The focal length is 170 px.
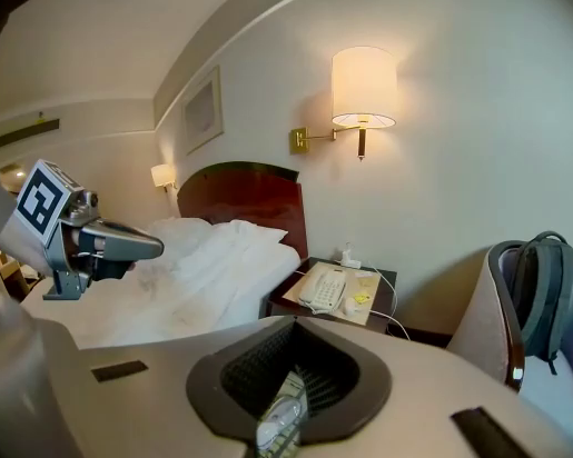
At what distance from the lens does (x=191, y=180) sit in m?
1.719

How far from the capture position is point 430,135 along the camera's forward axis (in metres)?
0.505

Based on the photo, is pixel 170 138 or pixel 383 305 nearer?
pixel 383 305

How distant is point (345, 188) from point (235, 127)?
926mm

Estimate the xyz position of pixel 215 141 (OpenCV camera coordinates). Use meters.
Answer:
(-0.617, -0.752, 1.300)

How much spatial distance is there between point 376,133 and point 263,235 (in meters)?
0.801

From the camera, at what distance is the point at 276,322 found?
0.319ft

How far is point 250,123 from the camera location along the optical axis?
3.351ft

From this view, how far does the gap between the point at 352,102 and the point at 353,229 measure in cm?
58.7

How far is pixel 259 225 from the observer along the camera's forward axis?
1229 mm

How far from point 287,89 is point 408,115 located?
2.146ft

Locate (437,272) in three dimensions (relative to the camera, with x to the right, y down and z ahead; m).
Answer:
(0.735, 0.214, 0.631)

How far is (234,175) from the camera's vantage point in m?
1.249

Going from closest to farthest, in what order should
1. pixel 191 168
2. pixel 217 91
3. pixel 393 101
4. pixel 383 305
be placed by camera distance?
pixel 393 101 < pixel 383 305 < pixel 217 91 < pixel 191 168

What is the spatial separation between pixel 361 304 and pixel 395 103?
756 millimetres

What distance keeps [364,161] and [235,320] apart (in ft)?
2.968

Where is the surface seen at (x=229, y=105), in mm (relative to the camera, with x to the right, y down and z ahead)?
(-438, -943, 1081)

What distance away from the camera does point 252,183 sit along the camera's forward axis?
115.7 cm

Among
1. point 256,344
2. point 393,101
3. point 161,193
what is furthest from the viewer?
point 161,193

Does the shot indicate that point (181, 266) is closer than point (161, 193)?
Yes

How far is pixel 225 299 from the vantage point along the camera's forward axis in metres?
0.611

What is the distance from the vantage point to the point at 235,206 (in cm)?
134.3

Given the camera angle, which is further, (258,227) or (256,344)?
(258,227)
